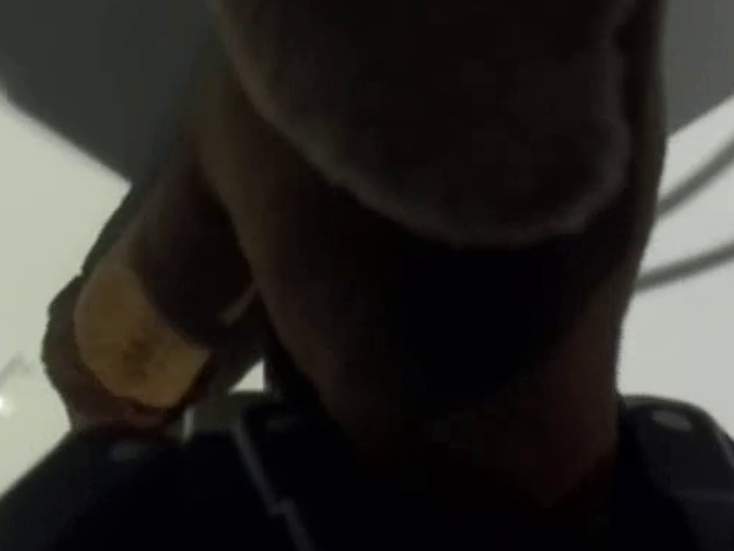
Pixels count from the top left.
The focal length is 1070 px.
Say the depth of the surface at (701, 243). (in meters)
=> 0.237 meters.
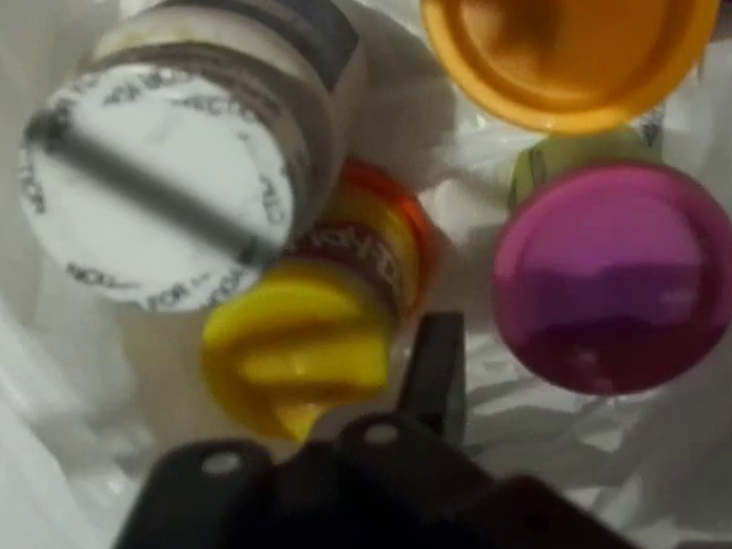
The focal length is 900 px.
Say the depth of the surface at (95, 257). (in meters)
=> 0.143 meters.
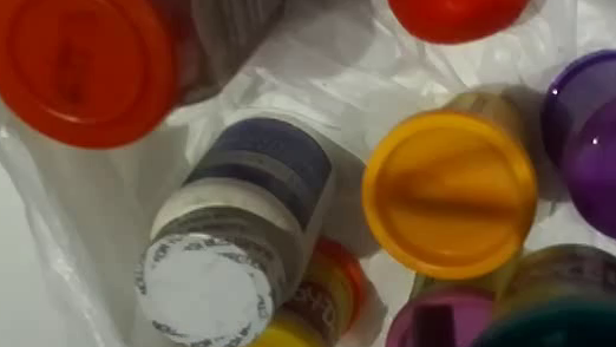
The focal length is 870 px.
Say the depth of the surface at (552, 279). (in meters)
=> 0.175 meters.
